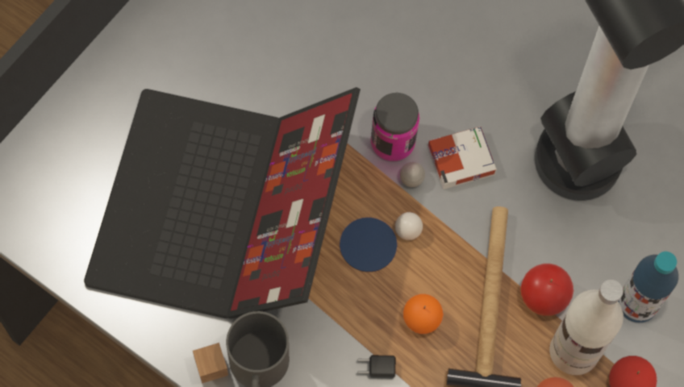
Operator: Find the depth of the coaster near [368, 244]. Measure in centimetres.
Robot: 238 centimetres
Operator: What's the range from the camera to the ball near [408, 226] in centimetres?
Robot: 235 centimetres
Operator: how far is it the jar near [394, 126] to pixel [230, 349]
Measure in centimetres.
Robot: 42 centimetres
Operator: depth from camera for the bottle near [649, 287]
Measure in centimetres.
Robot: 221 centimetres
